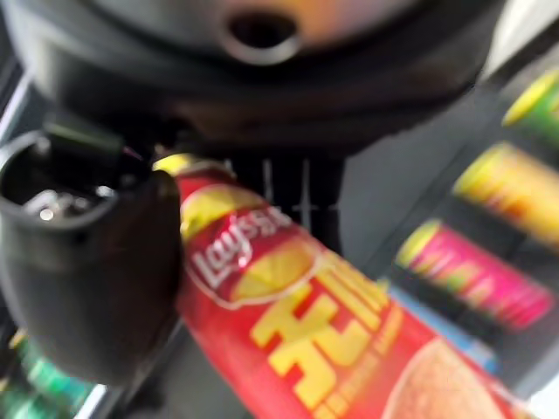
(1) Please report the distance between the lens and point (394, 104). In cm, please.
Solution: 6.0 cm
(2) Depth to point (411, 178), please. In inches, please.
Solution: 22.4 in
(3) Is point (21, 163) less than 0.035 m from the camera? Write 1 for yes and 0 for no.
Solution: 0
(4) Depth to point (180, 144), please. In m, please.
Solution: 0.073 m
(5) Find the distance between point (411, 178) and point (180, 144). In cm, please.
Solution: 58.9 cm
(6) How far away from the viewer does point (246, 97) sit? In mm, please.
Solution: 53 mm
